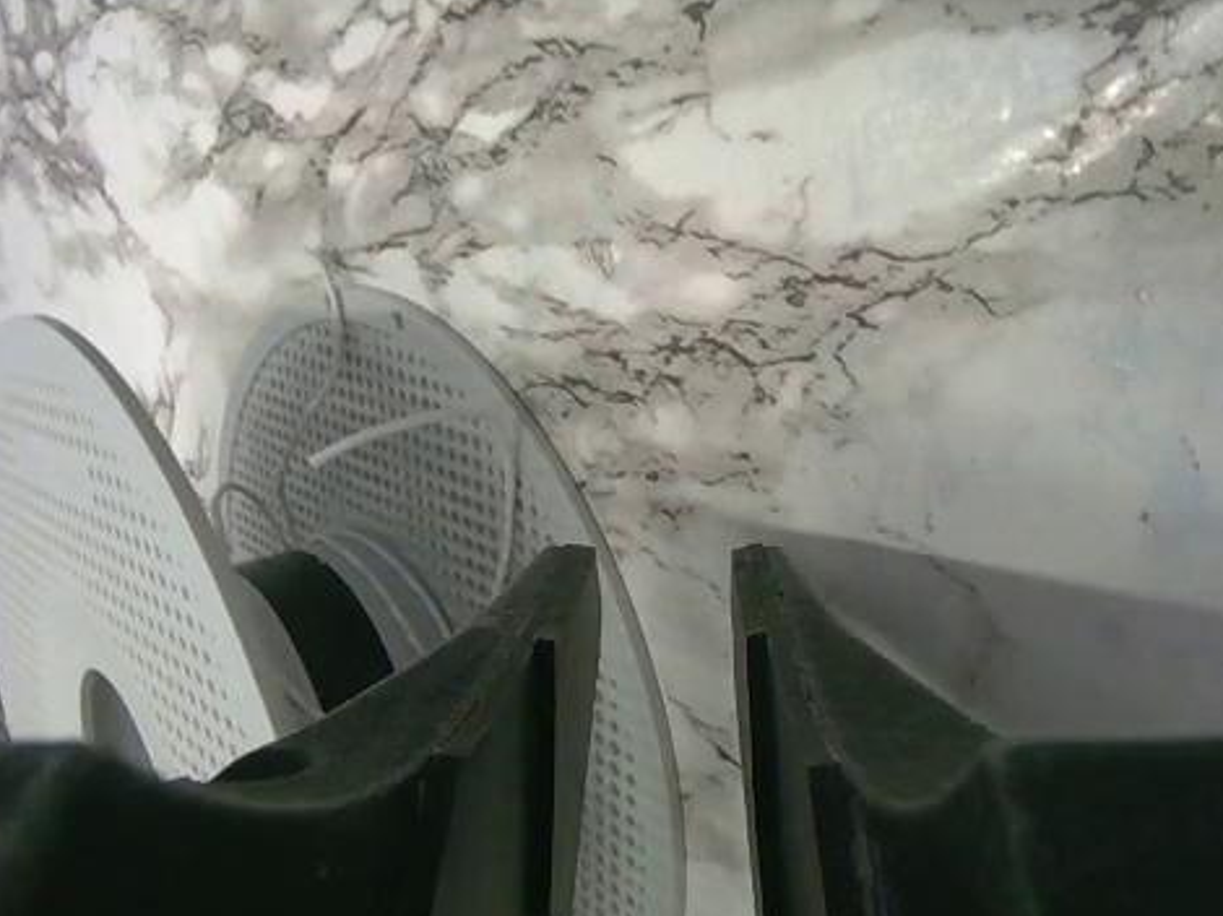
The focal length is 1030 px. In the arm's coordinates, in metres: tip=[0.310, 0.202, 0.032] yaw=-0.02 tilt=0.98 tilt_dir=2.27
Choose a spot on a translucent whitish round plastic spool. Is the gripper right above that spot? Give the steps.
Translucent whitish round plastic spool: at (425, 487)
Spot straight below the gripper: (750, 542)
Error right in the image ≈ -0.094 m
Error up in the image ≈ -0.007 m, after correcting for the viewing angle (in raw pixels, the point is above the landing spot)
Image right, in the arm's axes = (cos(yaw), sin(yaw)) = (cos(-0.02), sin(-0.02)) = (1.000, -0.020)
Image up, in the arm's axes = (-sin(yaw), cos(yaw)) = (0.020, 1.000)
Move = error right × image right + error up × image up = -0.094 × (1.000, -0.020) + (-0.007) × (0.020, 1.000) = (-0.094, -0.005) m
Target = tip + move = (0.310, 0.202) + (-0.094, -0.005) = (0.216, 0.197) m
Distance to move = √((-0.094)² + (-0.005)²) = 0.094 m
Lined up (within 0.02 m)? 0.094 ≥ 0.02, so no
